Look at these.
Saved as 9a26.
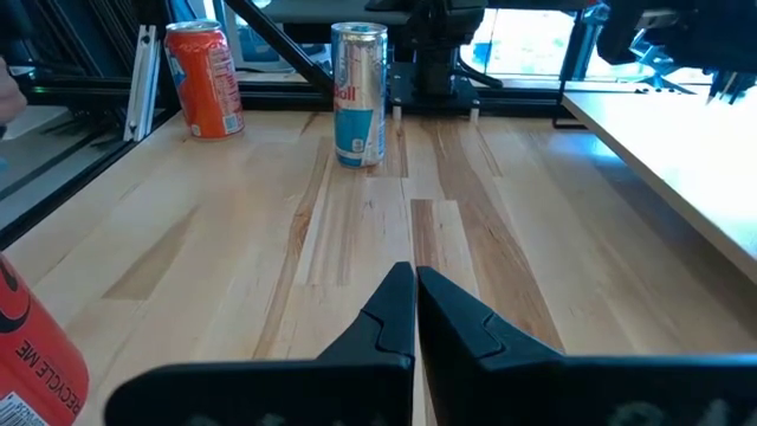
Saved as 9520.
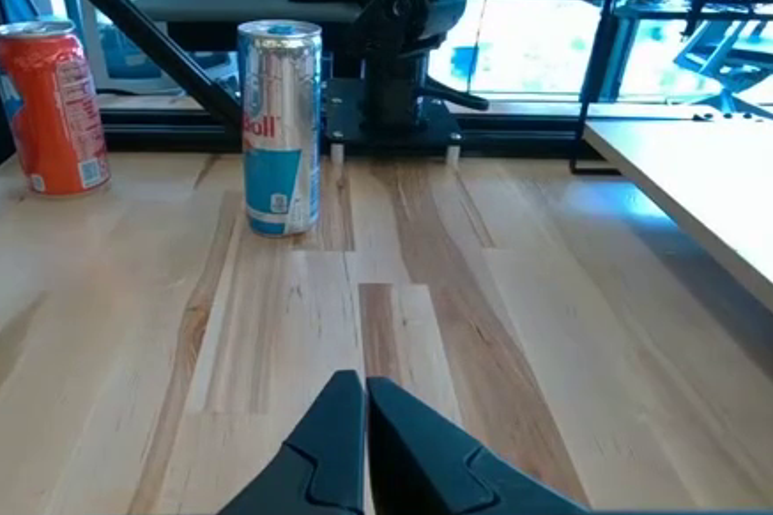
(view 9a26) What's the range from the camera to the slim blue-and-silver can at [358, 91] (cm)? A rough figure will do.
about 36 cm
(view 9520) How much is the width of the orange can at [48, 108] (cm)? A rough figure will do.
about 6 cm
